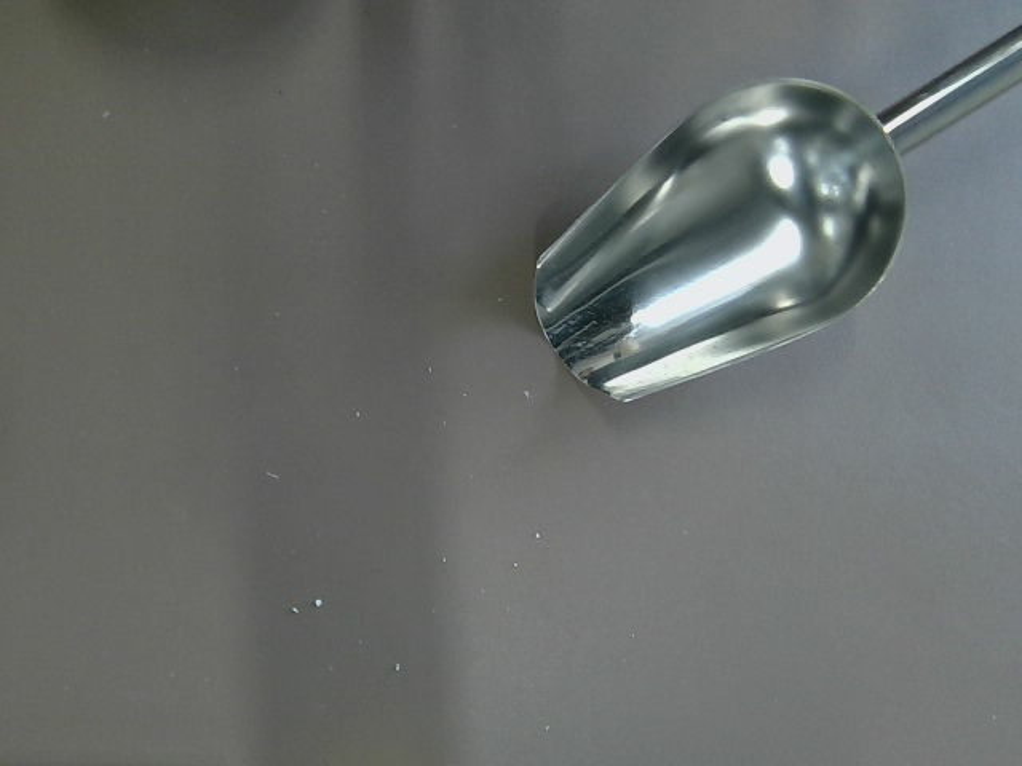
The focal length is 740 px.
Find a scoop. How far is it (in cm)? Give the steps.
Pixel: (719, 240)
Opposite edges: (747, 90), (834, 316)
Span in pixels = √((834 - 747)² + (316 - 90)²) = 242 px
Actual span ≈ 9.4 cm
Distance = focal length · actual span / span in pixels = 740 · 9.4 / 242 = 28.7 cm
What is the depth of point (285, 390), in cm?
32.5
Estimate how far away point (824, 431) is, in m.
0.32
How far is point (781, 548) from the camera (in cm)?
32.3
